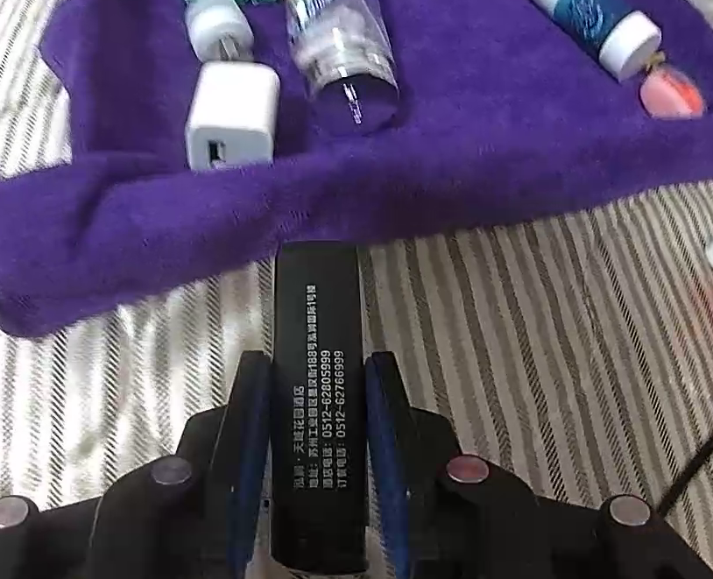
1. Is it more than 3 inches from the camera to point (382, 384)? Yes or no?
Yes
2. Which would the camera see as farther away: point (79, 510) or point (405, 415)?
Point (405, 415)
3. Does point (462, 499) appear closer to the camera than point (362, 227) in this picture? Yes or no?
Yes
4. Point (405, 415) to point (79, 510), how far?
2.4 inches
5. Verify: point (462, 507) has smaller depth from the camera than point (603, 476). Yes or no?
Yes
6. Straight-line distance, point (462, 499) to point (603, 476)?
4.0 inches
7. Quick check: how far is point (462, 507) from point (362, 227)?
4.0 inches
